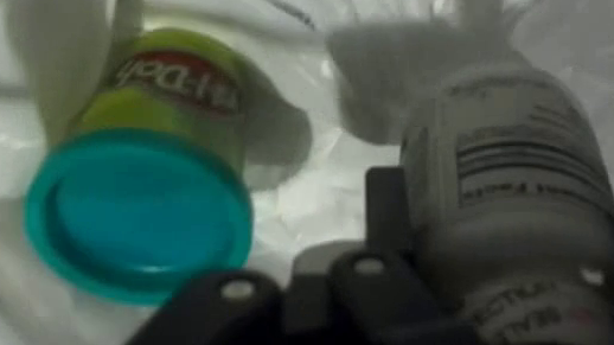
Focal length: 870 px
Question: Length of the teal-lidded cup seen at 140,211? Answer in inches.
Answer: 2.5

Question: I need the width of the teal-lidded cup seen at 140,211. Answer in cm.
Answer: 4.5

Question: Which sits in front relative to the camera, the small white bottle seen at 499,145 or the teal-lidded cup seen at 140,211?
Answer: small white bottle

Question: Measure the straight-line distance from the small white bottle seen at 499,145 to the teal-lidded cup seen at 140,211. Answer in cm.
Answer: 8.1

